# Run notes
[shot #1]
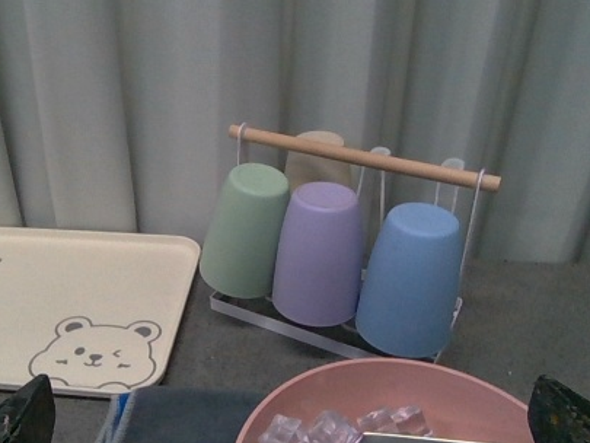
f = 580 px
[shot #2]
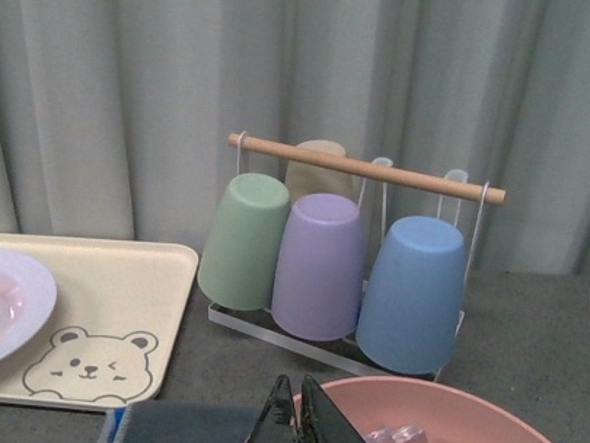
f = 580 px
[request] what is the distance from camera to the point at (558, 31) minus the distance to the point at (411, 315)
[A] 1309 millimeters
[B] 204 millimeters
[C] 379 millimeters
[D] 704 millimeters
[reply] B
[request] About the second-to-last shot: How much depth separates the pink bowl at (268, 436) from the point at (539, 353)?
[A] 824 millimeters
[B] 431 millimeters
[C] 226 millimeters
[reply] C
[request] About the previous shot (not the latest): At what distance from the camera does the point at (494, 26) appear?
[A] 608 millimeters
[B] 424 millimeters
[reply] A
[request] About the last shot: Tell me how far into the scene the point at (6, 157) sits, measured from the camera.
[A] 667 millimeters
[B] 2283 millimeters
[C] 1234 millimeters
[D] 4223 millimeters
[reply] A
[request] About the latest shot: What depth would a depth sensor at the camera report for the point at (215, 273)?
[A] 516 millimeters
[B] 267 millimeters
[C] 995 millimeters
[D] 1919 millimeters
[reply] A
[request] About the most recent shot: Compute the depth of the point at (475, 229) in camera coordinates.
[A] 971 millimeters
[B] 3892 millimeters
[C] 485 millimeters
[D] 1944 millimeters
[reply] C
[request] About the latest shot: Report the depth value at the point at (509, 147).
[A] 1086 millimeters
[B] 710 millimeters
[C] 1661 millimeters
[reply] B
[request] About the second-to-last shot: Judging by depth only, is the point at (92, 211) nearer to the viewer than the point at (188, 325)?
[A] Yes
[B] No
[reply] B
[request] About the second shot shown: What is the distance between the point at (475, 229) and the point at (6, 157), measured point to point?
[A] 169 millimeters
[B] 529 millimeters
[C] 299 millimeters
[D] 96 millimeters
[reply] B
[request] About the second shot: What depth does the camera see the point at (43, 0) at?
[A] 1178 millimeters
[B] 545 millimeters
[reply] B
